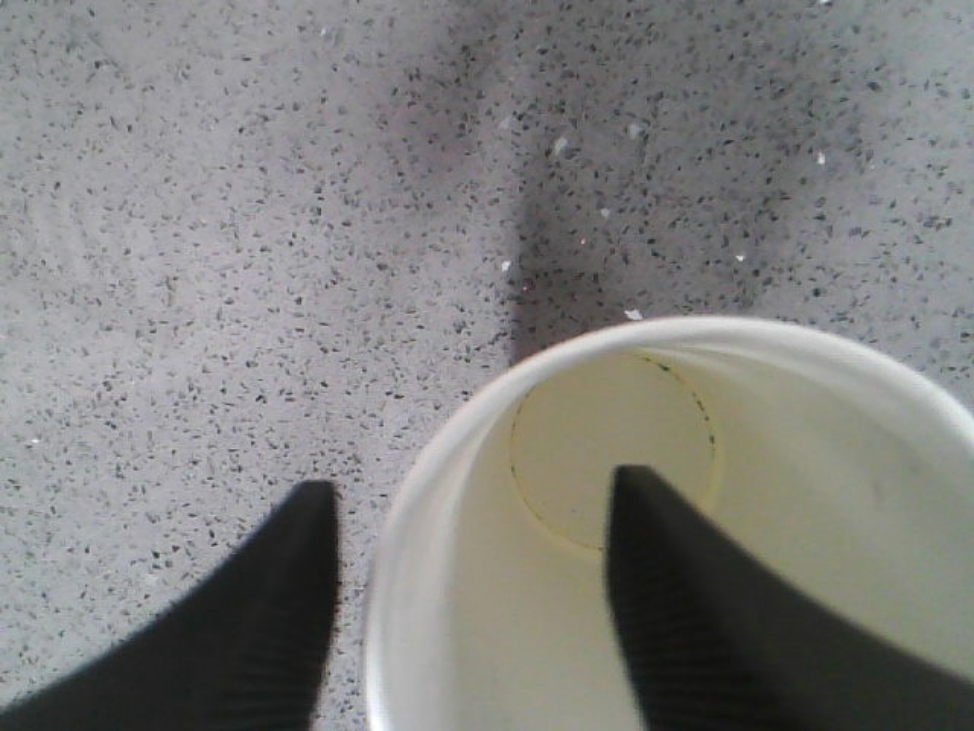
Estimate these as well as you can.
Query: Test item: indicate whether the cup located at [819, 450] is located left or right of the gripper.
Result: right
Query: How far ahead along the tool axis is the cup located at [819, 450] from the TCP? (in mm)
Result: about 23 millimeters
